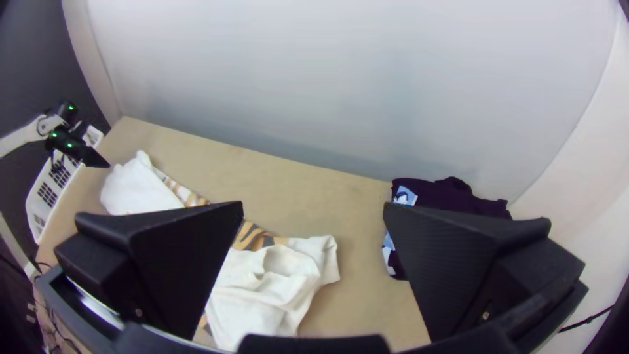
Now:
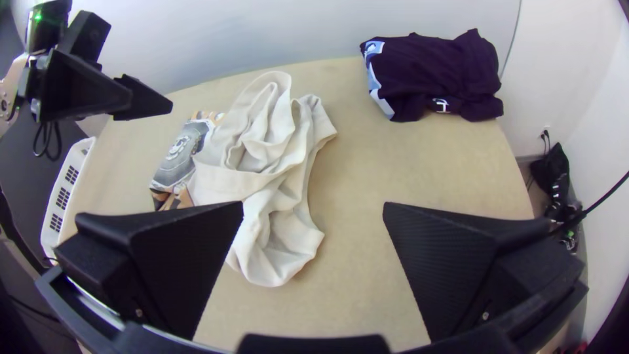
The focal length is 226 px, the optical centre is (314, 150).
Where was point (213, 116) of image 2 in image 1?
hidden
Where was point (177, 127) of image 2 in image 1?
[188, 191]
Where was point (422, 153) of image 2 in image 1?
[402, 313]
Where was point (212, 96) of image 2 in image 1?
[230, 169]
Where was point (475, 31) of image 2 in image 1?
[504, 205]
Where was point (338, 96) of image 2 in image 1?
[353, 233]
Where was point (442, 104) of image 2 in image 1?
hidden
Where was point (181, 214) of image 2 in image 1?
on the gripper
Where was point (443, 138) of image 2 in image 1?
hidden
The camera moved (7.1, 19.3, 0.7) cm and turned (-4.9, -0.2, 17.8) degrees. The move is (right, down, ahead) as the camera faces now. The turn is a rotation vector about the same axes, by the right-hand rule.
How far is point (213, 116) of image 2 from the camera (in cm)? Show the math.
Match in image 1: hidden, so can't triangulate
Depth ≈ 43.9 cm
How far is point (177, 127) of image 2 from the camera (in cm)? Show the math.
Match in image 1: (188, 191)
Lens distortion: too large to triangulate
Depth ≈ 46.0 cm
